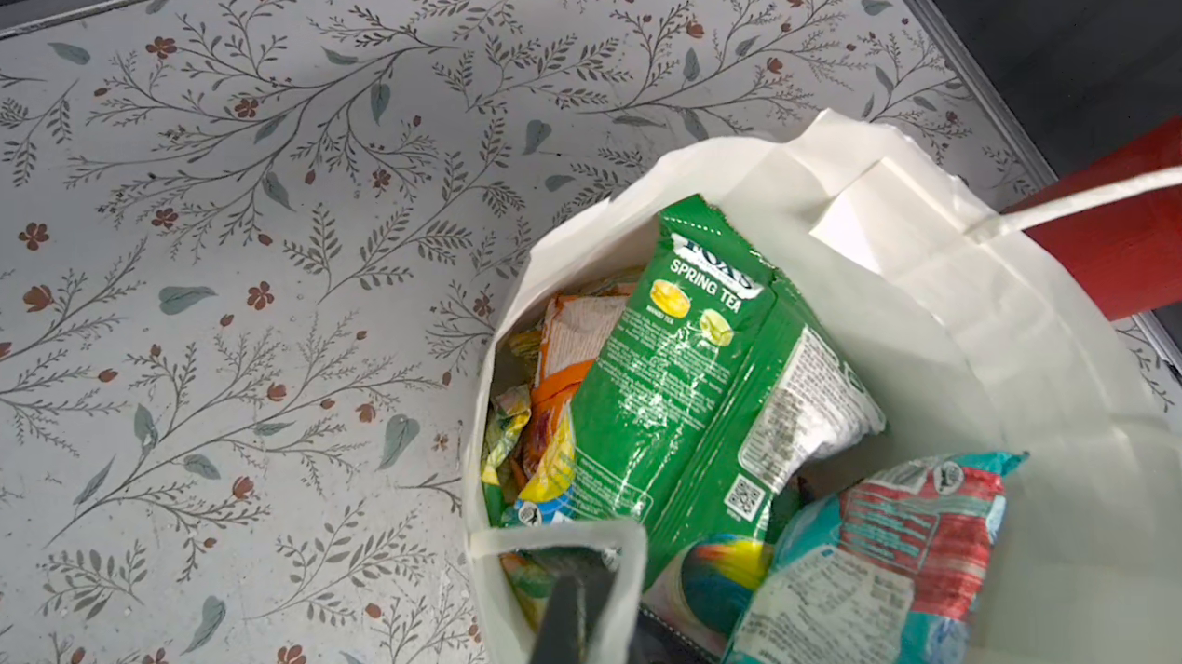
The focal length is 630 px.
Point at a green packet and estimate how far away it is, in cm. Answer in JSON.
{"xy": [652, 389], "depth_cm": 25.5}
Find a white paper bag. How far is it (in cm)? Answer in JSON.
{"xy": [975, 339], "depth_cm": 23.0}
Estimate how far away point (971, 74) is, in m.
0.609
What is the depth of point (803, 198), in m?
0.237
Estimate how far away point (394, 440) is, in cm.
39.2
